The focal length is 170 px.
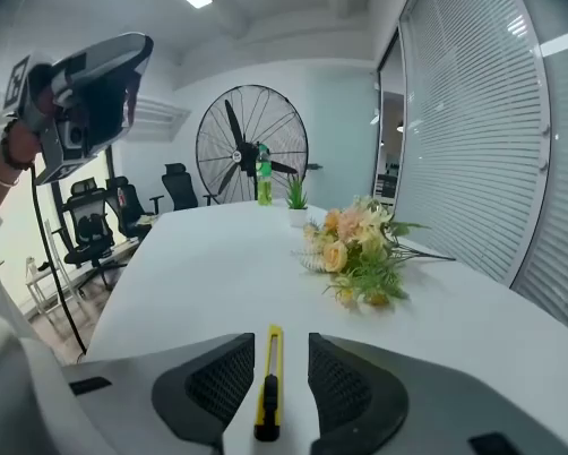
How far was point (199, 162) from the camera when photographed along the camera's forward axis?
1103 mm

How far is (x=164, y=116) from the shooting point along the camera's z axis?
2.300 meters

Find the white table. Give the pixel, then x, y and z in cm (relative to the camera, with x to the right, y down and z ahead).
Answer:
(191, 265), at (-15.8, 6.2, 26.5)

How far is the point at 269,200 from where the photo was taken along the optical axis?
2.458 ft

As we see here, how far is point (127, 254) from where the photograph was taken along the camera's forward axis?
1.817 meters

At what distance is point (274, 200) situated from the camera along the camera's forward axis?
34.27 inches

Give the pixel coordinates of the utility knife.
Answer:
[270,388]

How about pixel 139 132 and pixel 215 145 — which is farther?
pixel 139 132

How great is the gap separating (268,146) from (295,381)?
1016 millimetres

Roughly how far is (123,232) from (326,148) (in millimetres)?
2794

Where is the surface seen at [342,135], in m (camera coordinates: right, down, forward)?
(0.737, -1.192, 2.033)

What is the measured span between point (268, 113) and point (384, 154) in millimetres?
2149

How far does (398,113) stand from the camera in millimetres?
2045

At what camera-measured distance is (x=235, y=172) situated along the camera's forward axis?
1.078 metres

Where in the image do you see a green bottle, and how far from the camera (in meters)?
[264,177], 0.700 meters

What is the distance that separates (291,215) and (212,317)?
12.76 inches

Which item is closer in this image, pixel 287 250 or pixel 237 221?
pixel 287 250

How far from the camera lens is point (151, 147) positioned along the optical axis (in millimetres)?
2303

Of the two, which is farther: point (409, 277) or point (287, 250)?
point (287, 250)

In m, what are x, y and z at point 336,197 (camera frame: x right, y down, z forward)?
(0.722, -0.421, 2.306)

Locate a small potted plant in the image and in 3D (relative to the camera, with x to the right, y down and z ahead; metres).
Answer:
[294, 196], at (0.028, -0.081, 0.442)
